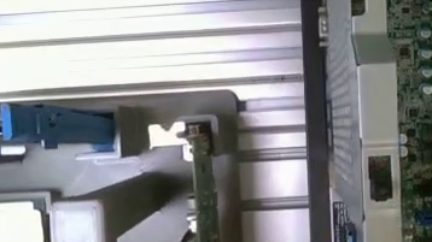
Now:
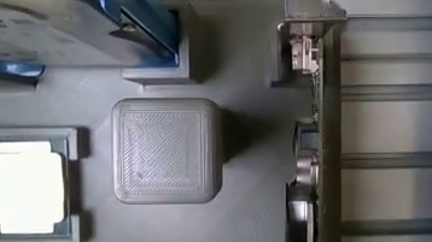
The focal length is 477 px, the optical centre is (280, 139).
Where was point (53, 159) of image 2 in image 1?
[35, 214]
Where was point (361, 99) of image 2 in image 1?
[255, 159]
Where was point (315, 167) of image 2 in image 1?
[195, 222]
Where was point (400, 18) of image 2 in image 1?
[280, 100]
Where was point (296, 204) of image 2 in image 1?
out of view
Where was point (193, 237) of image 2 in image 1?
out of view
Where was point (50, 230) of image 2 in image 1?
out of view
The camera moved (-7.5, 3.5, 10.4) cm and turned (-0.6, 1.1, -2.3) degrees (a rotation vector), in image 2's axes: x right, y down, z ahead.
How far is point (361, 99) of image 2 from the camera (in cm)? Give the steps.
Match in image 1: (255, 159)
Lens distortion: small
With the camera's turn undone = (255, 159) rotated by (0.6, -1.1, 2.3) degrees = (245, 153)
Shift in x = 245 - 361 = -116 px
Pixels from centre = 245 - 280 = -35 px
Depth = (focal length · move right - pixels from centre · move ahead) / shift = (477 · (-7.5) - (-35) · 10.4) / (-116) = (-3577.5 - (-364)) / (-116) = -3213.5 / (-116) = 27.7 cm
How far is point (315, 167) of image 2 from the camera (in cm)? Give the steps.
Match in image 1: (195, 222)
Lens distortion: small
With the camera's turn undone = (195, 222) rotated by (0.6, -1.1, 2.3) degrees = (183, 213)
Shift in x = 183 - 315 = -132 px
Pixels from centre = 183 - 280 = -97 px
Depth = (focal length · move right - pixels from centre · move ahead) / shift = (477 · (-7.5) - (-97) · 10.4) / (-132) = (-3577.5 - (-1008.8)) / (-132) = -2568.7 / (-132) = 19.5 cm
